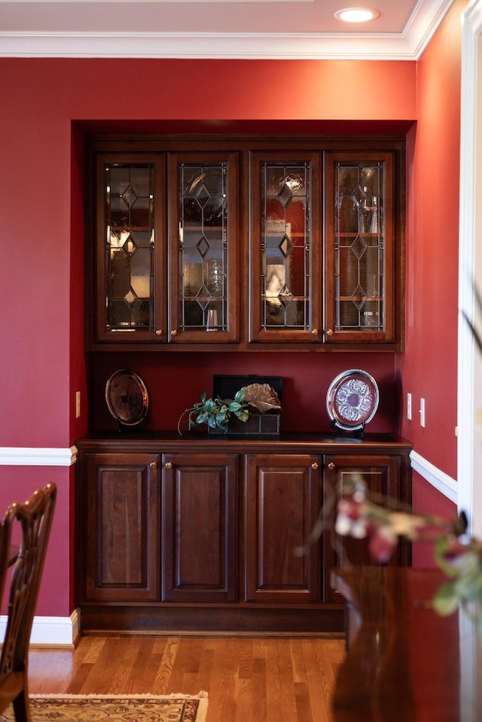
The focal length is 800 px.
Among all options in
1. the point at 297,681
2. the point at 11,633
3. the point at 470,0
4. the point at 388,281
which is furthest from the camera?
the point at 388,281

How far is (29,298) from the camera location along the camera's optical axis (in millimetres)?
3826

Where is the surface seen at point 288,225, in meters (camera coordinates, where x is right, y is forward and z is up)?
(0.24, 4.02, 0.68)

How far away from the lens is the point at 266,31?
3650 millimetres

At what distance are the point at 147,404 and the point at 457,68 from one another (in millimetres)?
2286

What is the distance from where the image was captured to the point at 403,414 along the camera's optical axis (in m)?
4.14

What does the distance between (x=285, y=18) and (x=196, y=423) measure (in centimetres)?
205

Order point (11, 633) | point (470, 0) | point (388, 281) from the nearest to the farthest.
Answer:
point (11, 633) → point (470, 0) → point (388, 281)

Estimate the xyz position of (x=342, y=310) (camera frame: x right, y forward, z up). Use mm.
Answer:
(509, 4020, 252)

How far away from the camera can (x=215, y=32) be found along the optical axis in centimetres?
365

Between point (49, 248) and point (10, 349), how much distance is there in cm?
52

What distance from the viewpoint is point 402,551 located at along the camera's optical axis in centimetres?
388

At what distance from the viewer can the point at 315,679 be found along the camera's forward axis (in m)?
3.40

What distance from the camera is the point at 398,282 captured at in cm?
400

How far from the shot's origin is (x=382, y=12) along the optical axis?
11.2 ft

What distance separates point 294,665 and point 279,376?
1.50 metres

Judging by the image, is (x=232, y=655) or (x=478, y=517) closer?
(x=478, y=517)

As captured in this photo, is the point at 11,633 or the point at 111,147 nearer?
the point at 11,633

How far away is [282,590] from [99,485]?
3.37ft

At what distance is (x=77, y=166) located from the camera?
3906 millimetres

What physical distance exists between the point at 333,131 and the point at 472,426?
6.10 ft

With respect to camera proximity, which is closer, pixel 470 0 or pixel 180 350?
pixel 470 0

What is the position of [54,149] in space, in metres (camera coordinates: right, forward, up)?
(-0.88, 3.79, 1.00)
